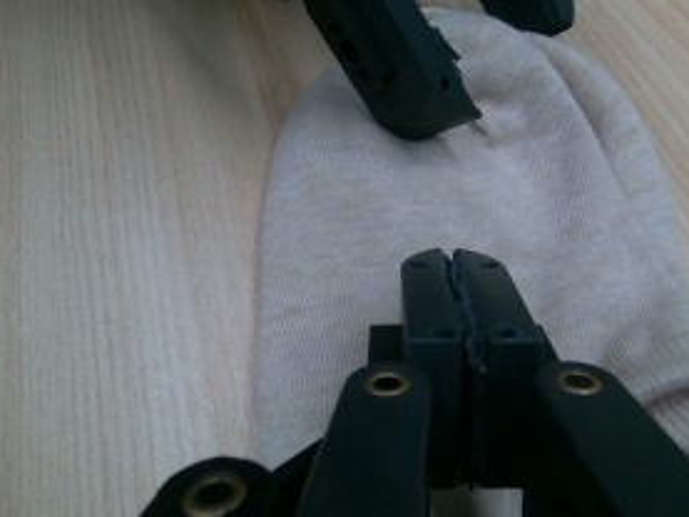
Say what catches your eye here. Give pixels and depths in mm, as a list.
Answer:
- sock (583, 185): 111 mm

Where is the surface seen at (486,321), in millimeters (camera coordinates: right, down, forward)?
(19, 9, 71)

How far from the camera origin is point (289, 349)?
11.3 cm

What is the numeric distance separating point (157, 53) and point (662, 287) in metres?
0.147

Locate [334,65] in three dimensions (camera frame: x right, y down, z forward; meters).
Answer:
(-0.002, -0.055, 0.155)

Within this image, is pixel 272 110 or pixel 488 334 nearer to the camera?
pixel 488 334

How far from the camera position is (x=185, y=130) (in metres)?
0.147

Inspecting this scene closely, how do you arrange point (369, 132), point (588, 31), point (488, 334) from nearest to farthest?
point (488, 334) < point (369, 132) < point (588, 31)

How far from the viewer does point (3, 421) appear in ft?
0.367

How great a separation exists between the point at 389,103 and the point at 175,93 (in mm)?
64

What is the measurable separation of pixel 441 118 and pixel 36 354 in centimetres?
10.0

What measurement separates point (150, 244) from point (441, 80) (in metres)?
0.076

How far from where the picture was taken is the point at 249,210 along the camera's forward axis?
0.133m

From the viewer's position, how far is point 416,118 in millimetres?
124

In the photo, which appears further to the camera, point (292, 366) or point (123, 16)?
point (123, 16)

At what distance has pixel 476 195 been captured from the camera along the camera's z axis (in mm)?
115

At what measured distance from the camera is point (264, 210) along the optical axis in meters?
0.132

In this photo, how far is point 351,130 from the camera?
0.446 feet
